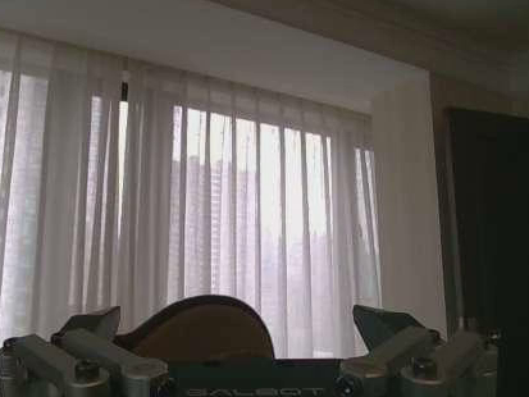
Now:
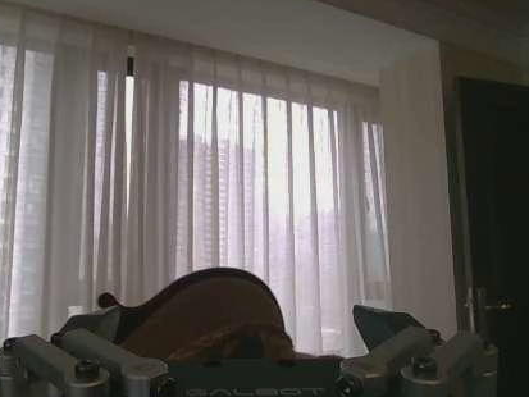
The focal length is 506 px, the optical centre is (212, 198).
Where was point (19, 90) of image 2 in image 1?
[14, 111]
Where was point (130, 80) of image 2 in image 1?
[124, 104]
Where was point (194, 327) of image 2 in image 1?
[182, 355]
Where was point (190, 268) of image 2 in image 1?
[181, 295]
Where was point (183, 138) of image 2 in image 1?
[176, 162]
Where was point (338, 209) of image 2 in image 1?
[331, 233]
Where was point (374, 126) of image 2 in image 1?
[366, 152]
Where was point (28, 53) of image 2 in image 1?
[23, 77]
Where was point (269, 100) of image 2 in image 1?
[262, 126]
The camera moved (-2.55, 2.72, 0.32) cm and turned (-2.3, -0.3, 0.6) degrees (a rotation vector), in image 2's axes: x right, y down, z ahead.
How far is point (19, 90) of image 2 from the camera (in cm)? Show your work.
Same point in image 1: (14, 111)
Lens distortion: small
Without the rotation = (14, 111) rotated by (2.3, 0.3, -0.6) degrees = (15, 92)
Parallax in x = 15 - 19 = -4 px, too small to triangulate
Depth by eye ≈ 239.4 cm
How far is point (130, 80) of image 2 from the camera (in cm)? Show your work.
Same point in image 1: (124, 104)
Lens distortion: small
Without the rotation = (124, 104) rotated by (2.3, 0.3, -0.6) degrees = (125, 84)
Parallax in x = 125 - 130 = -5 px, too small to triangulate
Depth by eye ≈ 270.9 cm
